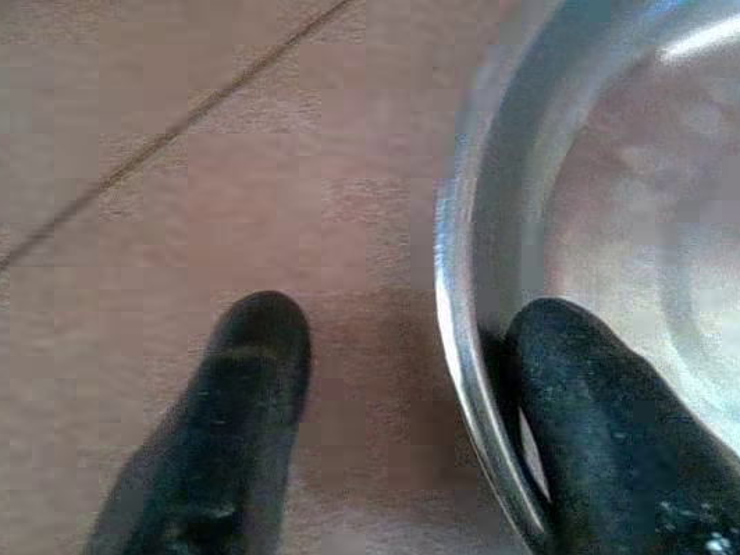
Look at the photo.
the spot at 736,141 rearward offset from the spot at 17,522:
2.9 cm
the spot at 519,181 distance from lens:
11.7 cm
the spot at 424,437 depth (from camera):
10.3 cm
